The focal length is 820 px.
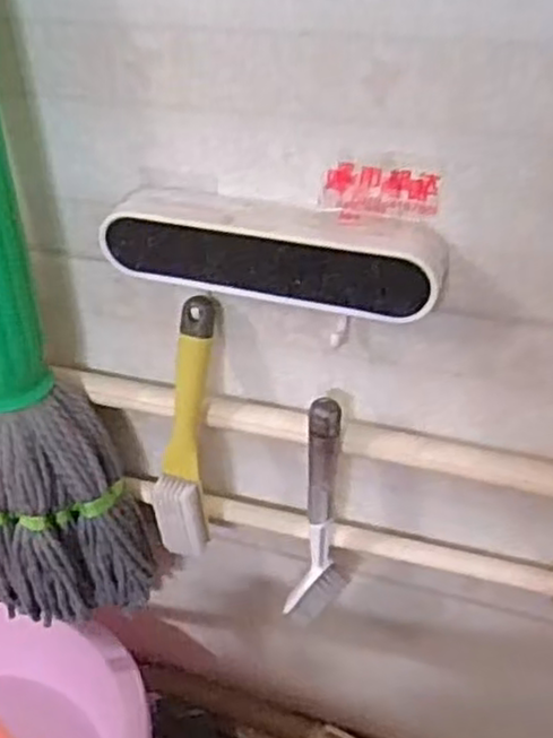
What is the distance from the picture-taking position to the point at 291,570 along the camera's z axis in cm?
77.8

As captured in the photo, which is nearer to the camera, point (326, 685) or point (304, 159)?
point (304, 159)

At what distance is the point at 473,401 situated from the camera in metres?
0.606

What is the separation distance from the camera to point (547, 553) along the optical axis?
0.686 metres

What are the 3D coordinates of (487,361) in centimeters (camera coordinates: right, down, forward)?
(14.4, -0.4, 58.1)

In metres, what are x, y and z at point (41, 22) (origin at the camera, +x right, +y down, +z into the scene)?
(-0.151, -0.221, 0.524)

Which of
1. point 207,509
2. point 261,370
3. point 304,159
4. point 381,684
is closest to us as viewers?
point 304,159

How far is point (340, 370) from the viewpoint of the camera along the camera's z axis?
631 mm

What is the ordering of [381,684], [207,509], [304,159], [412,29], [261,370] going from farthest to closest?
[381,684]
[207,509]
[261,370]
[304,159]
[412,29]

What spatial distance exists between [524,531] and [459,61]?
0.381m

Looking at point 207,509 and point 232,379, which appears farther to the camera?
point 207,509

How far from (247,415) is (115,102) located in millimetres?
255

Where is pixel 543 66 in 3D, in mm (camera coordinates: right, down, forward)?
(140, -160, 463)

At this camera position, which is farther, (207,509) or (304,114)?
(207,509)

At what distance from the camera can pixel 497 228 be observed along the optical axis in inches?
20.66

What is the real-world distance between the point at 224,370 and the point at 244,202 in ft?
0.497

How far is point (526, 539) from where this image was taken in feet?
2.254

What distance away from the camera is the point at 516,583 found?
2.250ft

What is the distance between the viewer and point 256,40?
19.62 inches

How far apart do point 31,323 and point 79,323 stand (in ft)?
0.273

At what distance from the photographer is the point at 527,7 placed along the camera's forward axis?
0.450 metres

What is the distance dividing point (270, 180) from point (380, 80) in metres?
0.093

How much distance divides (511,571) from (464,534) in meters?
0.048
